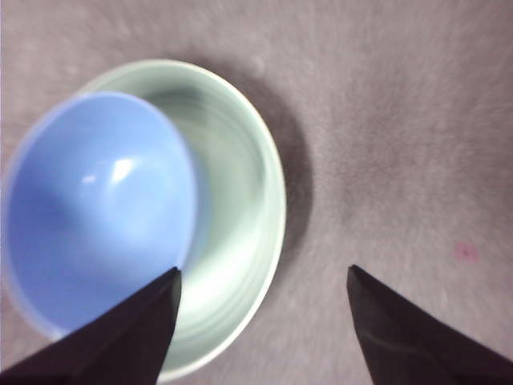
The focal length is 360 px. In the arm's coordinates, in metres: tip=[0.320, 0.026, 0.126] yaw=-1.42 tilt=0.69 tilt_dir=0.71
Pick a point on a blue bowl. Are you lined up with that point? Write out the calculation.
Blue bowl: at (100, 210)
Going straight down, the gripper lands at: (329, 273)
Gap right in the image: about -0.164 m
Gap up in the image: about 0.042 m
Image right, in the arm's axes = (cos(yaw), sin(yaw)) = (cos(-1.42), sin(-1.42)) = (0.150, -0.989)
Image up, in the arm's axes = (-sin(yaw), cos(yaw)) = (0.989, 0.150)
Move = gap right * image right + gap up * image up = -0.164 * (0.150, -0.989) + 0.042 * (0.989, 0.150) = (0.017, 0.168) m
New position = tip + move = (0.320, 0.026) + (0.017, 0.168) = (0.337, 0.194) m
Length of the move = sqrt(0.017^2 + 0.168^2) = 0.169 m
Lined up (within 0.02 m)? 0.169 >= 0.02, so no
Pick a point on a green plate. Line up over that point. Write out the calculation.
Green plate: at (227, 281)
Going straight down, the gripper lands at: (329, 273)
Gap right in the image: about -0.063 m
Gap up in the image: about -0.006 m
Image right, in the arm's axes = (cos(yaw), sin(yaw)) = (cos(-1.42), sin(-1.42)) = (0.150, -0.989)
Image up, in the arm's axes = (-sin(yaw), cos(yaw)) = (0.989, 0.150)
Move = gap right * image right + gap up * image up = -0.063 * (0.150, -0.989) + (-0.006) * (0.989, 0.150) = (-0.015, 0.061) m
New position = tip + move = (0.320, 0.026) + (-0.015, 0.061) = (0.305, 0.087) m
Length of the move = sqrt((-0.015)^2 + 0.061^2) = 0.063 m
Lined up already (within 0.02 m)? 0.063 >= 0.02, so no
